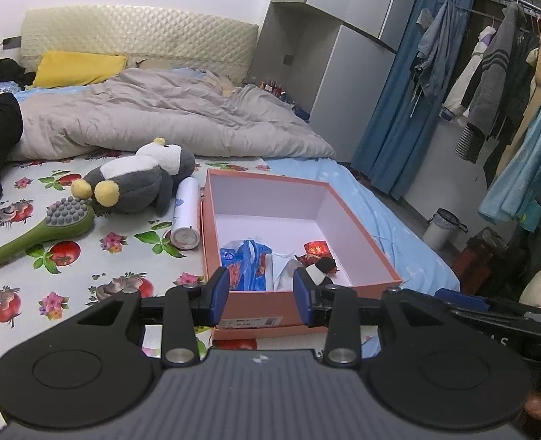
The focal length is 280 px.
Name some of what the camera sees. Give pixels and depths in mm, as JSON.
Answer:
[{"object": "box", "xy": [366, 235], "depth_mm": 531}, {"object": "plush", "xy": [141, 178], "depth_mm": 503}]

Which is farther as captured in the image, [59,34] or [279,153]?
[59,34]

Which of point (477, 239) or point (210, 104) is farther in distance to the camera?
point (477, 239)

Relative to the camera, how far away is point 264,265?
1.622 feet

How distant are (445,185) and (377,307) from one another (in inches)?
96.02

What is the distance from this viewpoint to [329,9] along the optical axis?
4.822 ft

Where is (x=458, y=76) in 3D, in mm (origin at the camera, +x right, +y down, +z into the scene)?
(1348, -993, 1416)

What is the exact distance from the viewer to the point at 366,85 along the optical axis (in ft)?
6.853

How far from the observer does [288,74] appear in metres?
2.188

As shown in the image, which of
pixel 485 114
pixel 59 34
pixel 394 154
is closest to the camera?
pixel 485 114

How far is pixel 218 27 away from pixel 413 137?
1808 mm

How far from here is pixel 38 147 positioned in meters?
0.568

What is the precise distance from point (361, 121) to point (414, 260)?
6.521 feet

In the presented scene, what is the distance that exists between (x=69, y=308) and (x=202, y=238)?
0.305 metres

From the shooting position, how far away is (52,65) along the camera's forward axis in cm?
110.9

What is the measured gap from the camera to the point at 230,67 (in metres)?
1.892

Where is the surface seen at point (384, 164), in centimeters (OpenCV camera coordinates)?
(104.0, -49.5, 232.5)

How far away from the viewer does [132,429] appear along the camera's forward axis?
0.034 meters
